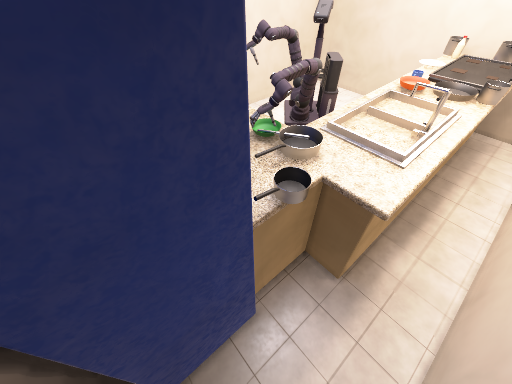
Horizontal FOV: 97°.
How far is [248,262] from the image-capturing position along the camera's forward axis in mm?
1009

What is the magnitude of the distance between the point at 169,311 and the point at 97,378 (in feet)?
1.466

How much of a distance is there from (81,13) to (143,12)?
7.4 cm

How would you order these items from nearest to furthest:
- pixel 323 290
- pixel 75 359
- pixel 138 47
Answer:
pixel 138 47, pixel 75 359, pixel 323 290

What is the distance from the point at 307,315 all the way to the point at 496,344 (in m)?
0.916

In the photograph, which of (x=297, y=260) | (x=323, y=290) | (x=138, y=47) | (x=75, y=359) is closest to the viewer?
(x=138, y=47)

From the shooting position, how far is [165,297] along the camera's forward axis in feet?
2.374

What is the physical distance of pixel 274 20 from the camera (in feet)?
11.047

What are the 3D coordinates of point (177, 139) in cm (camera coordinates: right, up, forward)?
(-15.6, 10.4, 45.0)

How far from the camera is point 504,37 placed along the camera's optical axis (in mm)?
2614

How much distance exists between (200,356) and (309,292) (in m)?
0.827

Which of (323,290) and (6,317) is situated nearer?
(6,317)

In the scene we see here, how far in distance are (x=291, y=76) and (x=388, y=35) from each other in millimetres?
3309

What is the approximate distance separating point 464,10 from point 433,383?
3908 millimetres

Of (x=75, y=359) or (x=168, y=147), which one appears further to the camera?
(x=75, y=359)

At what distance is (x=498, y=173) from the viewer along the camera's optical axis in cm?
257.6

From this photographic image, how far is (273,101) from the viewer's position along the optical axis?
126.1 cm

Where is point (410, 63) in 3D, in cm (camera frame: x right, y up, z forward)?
(231.5, 192.5, 339.3)

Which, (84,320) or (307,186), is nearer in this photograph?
(84,320)

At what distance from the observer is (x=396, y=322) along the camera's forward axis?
1520 millimetres

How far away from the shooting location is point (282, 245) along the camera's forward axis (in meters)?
1.475

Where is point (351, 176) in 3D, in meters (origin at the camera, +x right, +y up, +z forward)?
(0.511, 0.083, 1.211)

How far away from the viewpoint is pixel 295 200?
1.052 metres
